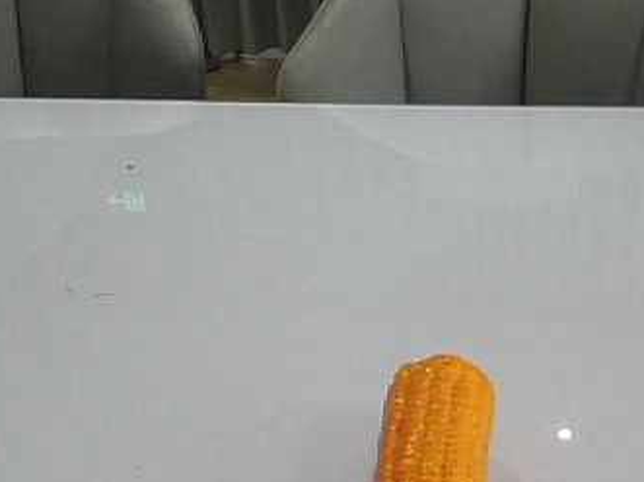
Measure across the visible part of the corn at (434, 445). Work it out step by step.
Actual size ≈ 4.2 cm
Opposite edges: (382, 438), (490, 454)
Apparent size = sqrt((490 - 382)^2 + (454 - 438)^2) = 109 px
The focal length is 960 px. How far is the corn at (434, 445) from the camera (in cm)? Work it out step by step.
Depth = focal length * actual size / apparent size = 960 * 4.2 / 109 = 37.0 cm
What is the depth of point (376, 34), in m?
1.009
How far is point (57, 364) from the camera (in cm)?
48.4
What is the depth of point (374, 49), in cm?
100.9
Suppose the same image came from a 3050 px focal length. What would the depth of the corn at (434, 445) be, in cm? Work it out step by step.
Depth = focal length * actual size / apparent size = 3050 * 4.2 / 109 = 117.5 cm
